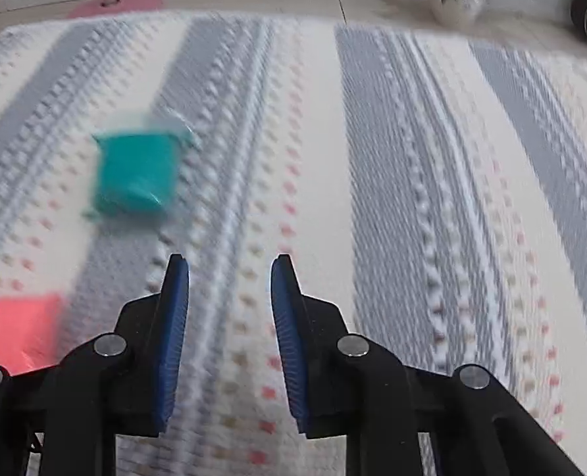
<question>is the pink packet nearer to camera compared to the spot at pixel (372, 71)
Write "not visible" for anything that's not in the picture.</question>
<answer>yep</answer>
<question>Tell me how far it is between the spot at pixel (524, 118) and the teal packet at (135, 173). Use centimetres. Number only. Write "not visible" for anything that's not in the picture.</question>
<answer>25.7</answer>
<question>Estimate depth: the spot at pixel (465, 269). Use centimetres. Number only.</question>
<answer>18.0</answer>
